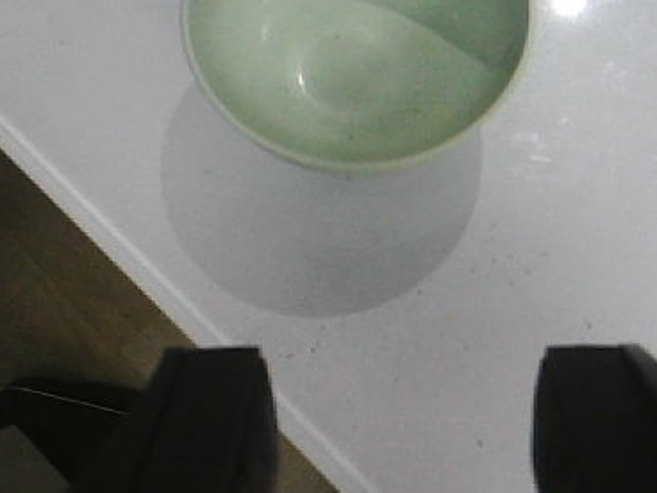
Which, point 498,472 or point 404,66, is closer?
point 498,472

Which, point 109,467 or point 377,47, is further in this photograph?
point 377,47

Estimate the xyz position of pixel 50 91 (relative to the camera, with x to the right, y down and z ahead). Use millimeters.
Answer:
(-122, -68, 392)

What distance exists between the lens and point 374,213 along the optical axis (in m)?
0.37

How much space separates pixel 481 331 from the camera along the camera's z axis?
1.165ft

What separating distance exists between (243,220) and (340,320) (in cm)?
5.9

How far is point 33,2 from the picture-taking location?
0.40 meters

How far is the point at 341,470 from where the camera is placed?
347mm

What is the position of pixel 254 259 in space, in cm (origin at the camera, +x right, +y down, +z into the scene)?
(-3.0, 0.5, 36.7)

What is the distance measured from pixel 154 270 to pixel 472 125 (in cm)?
14.6

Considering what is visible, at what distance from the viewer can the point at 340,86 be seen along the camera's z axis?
0.38 m

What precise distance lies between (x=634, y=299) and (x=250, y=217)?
0.16 metres

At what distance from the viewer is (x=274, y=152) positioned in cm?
32.2

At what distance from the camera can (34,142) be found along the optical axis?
38.8cm

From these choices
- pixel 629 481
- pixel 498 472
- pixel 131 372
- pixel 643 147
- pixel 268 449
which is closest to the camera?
pixel 629 481

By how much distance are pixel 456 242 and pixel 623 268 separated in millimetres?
70

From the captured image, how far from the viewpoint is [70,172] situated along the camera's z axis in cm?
38.3

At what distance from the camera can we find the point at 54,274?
3.847ft

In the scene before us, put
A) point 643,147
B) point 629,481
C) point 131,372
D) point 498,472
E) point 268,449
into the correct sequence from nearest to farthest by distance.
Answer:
point 629,481 → point 268,449 → point 498,472 → point 643,147 → point 131,372

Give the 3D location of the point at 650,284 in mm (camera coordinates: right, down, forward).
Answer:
(132, 16, 356)

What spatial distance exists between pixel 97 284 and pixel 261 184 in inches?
32.99

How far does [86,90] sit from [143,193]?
5.6 centimetres

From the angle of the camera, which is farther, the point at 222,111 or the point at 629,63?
the point at 629,63
